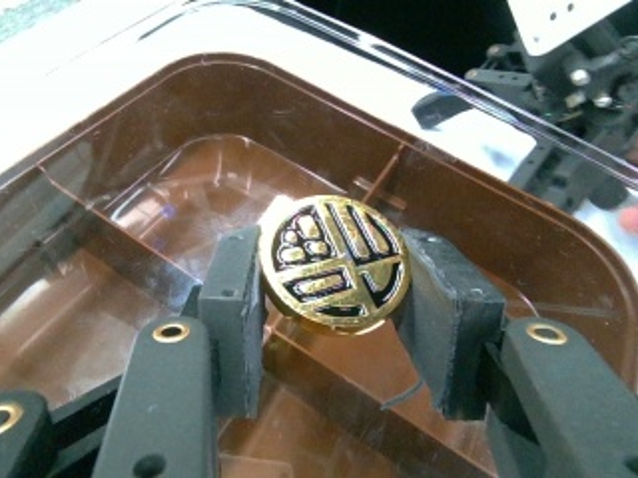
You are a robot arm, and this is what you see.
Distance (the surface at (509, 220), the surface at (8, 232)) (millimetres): 243
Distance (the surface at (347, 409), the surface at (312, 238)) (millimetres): 107
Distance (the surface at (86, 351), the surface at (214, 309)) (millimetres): 158
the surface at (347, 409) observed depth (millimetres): 178
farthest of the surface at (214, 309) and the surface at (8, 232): surface at (8, 232)
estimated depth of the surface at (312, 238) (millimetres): 99
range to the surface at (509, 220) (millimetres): 228
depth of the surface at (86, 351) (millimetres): 195
